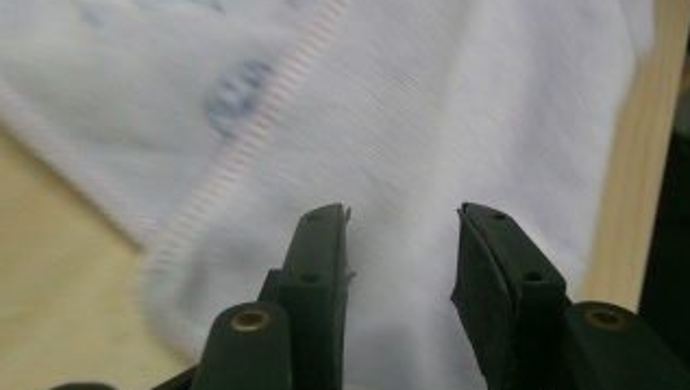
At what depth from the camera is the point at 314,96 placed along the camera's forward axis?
141 mm

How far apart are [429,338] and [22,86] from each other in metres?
0.131

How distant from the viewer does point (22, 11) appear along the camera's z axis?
0.474 ft

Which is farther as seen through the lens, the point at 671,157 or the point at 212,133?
the point at 671,157

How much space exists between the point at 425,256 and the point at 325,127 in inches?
1.82

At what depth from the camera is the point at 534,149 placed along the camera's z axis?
0.530 ft

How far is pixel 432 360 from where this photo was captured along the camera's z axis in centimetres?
11.1

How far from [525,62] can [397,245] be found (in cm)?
9.3

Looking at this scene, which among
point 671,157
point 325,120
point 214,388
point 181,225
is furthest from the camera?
point 671,157

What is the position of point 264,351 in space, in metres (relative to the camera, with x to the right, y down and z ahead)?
(-0.011, 0.021, 0.062)

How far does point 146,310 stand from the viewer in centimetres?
11.9

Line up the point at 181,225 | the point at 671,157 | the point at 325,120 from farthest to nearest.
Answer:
1. the point at 671,157
2. the point at 325,120
3. the point at 181,225

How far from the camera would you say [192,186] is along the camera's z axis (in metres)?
0.116

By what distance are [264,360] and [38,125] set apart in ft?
0.363

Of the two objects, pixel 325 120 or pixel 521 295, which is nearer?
pixel 521 295

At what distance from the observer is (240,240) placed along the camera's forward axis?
0.110 meters

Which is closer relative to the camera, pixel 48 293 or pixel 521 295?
pixel 521 295

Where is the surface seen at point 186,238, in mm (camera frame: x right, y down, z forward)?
(-35, 10, 104)

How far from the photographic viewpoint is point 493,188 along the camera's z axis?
0.146 meters

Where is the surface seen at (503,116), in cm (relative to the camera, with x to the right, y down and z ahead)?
(5.4, -2.7, 16.1)

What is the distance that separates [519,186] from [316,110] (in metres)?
0.069

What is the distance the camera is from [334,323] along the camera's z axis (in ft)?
0.243

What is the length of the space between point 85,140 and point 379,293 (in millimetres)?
92
